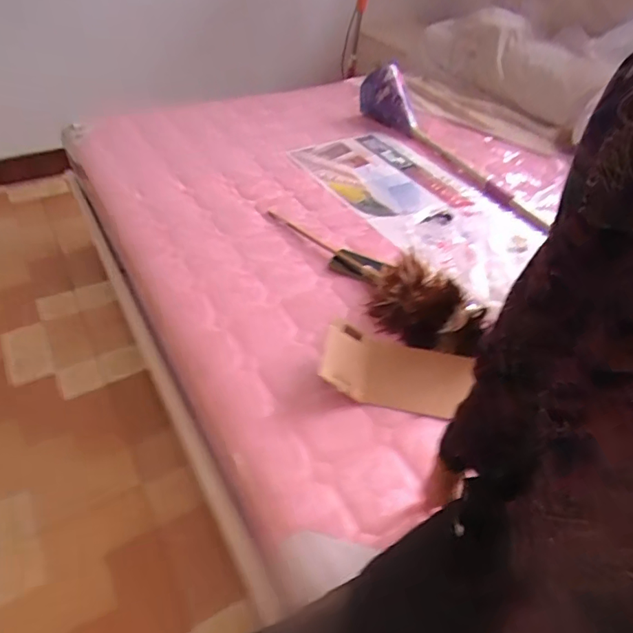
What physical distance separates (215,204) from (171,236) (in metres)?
0.158

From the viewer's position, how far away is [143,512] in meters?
1.186

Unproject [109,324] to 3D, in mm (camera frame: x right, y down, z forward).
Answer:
(-677, 26, 1600)

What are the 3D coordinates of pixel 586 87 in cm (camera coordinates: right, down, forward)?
(89.1, -75.7, 161.1)

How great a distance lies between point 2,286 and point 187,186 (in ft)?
2.408

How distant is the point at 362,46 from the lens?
2.002 m

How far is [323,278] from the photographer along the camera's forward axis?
3.448ft

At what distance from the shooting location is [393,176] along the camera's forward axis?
52.50 inches

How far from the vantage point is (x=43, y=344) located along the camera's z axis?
1.445 m

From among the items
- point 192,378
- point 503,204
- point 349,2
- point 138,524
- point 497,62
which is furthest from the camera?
point 349,2

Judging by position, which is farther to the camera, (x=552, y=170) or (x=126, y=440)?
(x=552, y=170)

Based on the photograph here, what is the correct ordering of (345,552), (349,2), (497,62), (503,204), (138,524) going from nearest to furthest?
1. (345,552)
2. (138,524)
3. (503,204)
4. (497,62)
5. (349,2)

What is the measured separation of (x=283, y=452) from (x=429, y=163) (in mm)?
1015

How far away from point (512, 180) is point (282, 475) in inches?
43.04

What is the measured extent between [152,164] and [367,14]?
4.282ft

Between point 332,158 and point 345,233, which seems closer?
point 345,233

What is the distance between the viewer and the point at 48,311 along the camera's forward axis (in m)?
1.482

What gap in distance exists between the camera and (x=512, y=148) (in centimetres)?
154.0

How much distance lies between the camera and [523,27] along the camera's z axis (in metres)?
1.816

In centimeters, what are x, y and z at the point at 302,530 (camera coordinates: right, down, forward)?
(-2.0, 30.3, 69.2)

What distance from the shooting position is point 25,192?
1757 millimetres

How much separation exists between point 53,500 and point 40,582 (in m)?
0.186
